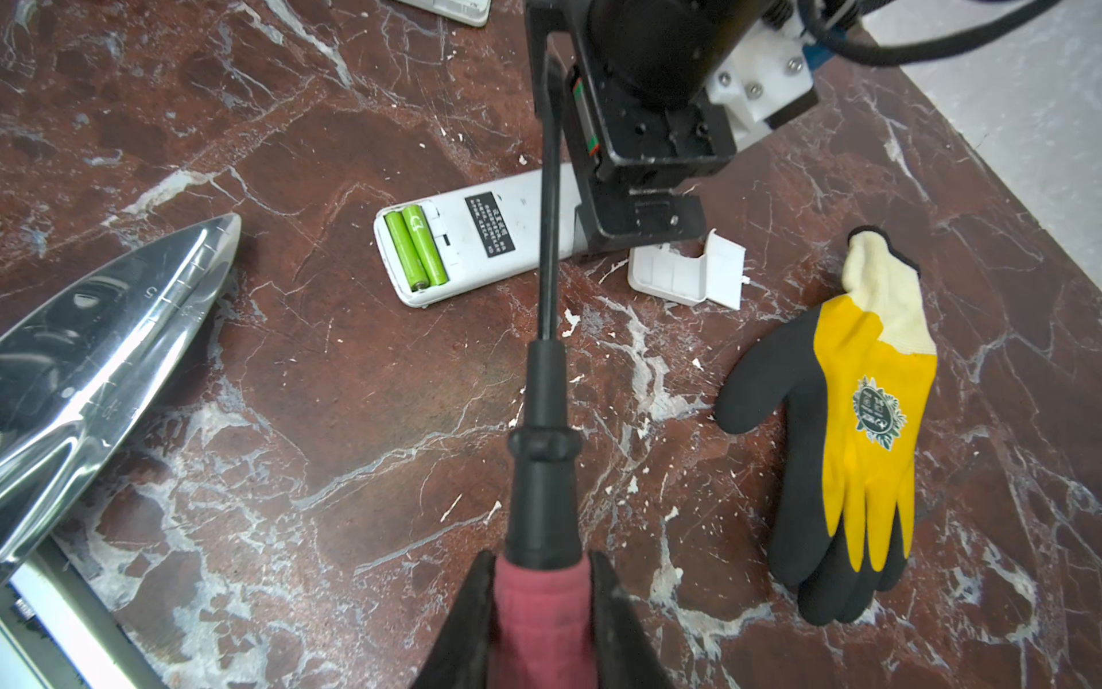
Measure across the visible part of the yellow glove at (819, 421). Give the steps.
Actual size ~ 13.0 cm
Opposite edges: (715, 408), (917, 435)
Size in pixels = sqrt((917 - 715)**2 + (435 - 408)**2) = 204 px
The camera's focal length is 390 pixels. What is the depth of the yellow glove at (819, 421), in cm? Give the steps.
Depth = focal length * actual size / size in pixels = 390 * 13.0 / 204 = 24.9 cm
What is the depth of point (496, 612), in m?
0.075
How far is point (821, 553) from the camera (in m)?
0.205
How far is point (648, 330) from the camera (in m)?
0.254
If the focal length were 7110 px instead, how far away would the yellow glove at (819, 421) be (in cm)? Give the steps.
Depth = focal length * actual size / size in pixels = 7110 * 13.0 / 204 = 453.1 cm
